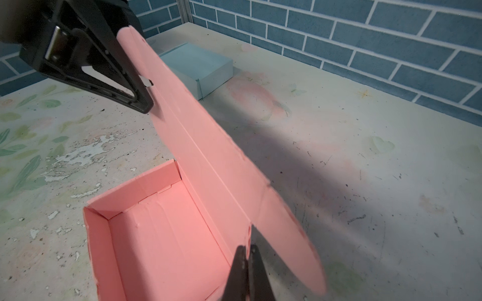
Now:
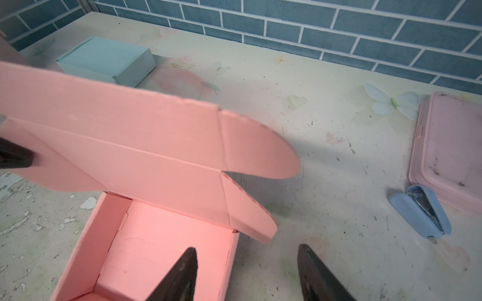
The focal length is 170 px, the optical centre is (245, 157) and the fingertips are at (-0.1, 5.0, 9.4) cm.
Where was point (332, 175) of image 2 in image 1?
[426, 255]
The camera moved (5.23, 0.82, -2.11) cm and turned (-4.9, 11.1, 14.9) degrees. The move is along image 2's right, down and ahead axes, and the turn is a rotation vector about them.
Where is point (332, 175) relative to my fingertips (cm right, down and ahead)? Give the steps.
Match in image 1: (426, 255)
Lens distortion: small
Corrected for the turn = (426, 255) rotated by (4.9, -11.1, -14.9) degrees = (376, 187)
Parallax in x = 376 - 332 = 44 px
Pixels from centre = 376 - 245 = 131 px
Depth = (focal length × move right - pixels from centre × move ahead) / parallax = (170 × 5.23 - 131 × (-2.11)) / 44 = (889.1 - (-276.41)) / 44 = 1165.51 / 44 = 26.5 cm
Right of the camera = (x - centre x) × depth / focal length = (332 - 245) × 26.5 / 170 = 13.6 cm
Down from the camera = (y - centre y) × depth / focal length = (175 - 157) × 26.5 / 170 = 2.8 cm
Offset = (right, down, depth) - fingertips = (13.6, 2.8, 26.5) - (-0.1, 5.0, 9.4) = (13.7, -2.2, 17.1) cm
Would the fingertips close on that exact spot? no
